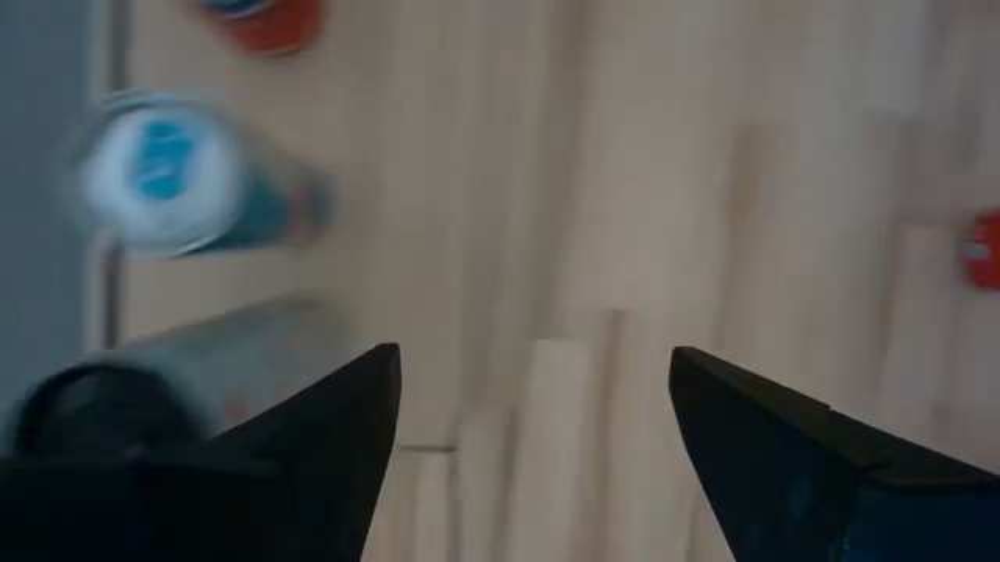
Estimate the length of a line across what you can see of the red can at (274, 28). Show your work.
Real span ≈ 5.2 cm
Endpoints: (222, 28), (321, 28)
Span in the image = 321 - 222 = 99 px
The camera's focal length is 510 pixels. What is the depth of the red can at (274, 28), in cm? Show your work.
Distance = focal length * real span / span in the image = 510 * 5.2 / 99 = 26.8 cm
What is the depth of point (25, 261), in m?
0.309
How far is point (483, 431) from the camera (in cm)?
35.4
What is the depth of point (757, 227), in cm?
36.1
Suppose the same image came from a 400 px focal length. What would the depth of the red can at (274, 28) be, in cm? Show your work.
Distance = focal length * real span / span in the image = 400 * 5.2 / 99 = 21.0 cm
